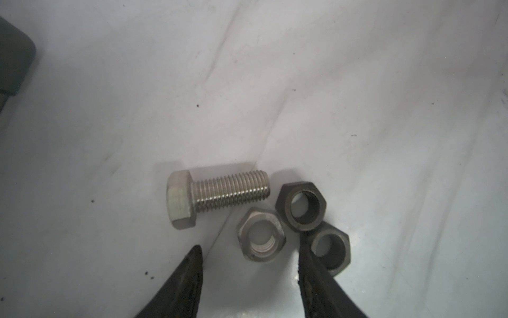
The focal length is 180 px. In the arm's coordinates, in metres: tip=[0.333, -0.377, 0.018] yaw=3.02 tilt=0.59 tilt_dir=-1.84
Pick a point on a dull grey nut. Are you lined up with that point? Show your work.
Dull grey nut: at (256, 252)
Going straight down, the gripper lands at: (250, 257)
Error right in the image ≈ 0.003 m
Error up in the image ≈ 0.003 m
Image right, in the arm's axes = (cos(yaw), sin(yaw)) = (cos(3.02), sin(3.02)) = (-0.993, 0.121)
Image up, in the arm's axes = (-sin(yaw), cos(yaw)) = (-0.121, -0.993)
Move = error right × image right + error up × image up = 0.003 × (-0.993, 0.121) + 0.003 × (-0.121, -0.993) = (-0.003, -0.003) m
Goal = tip + move = (0.333, -0.377) + (-0.003, -0.003) = (0.330, -0.380) m
Distance to move = √((-0.003)² + (-0.003)²) = 0.004 m
Lined up (within 0.02 m)? 0.004 < 0.02, so yes
